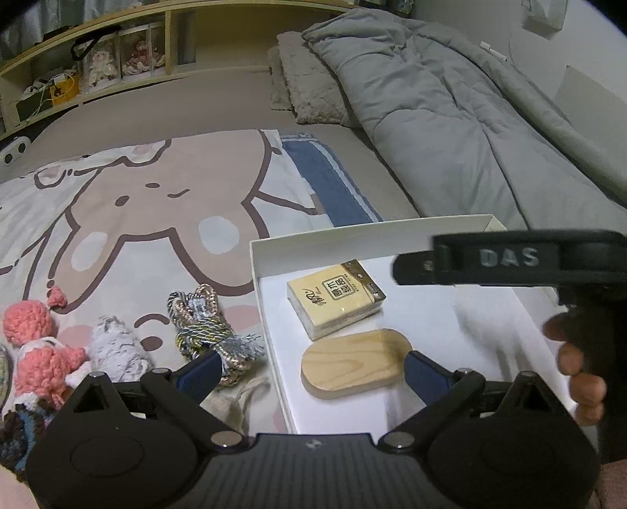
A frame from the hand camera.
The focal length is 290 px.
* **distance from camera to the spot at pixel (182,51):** 0.797 m
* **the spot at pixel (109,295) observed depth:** 0.250 m
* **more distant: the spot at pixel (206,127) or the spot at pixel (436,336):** the spot at pixel (206,127)
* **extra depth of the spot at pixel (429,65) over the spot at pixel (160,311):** 0.244 m
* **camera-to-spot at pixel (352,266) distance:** 0.278 m
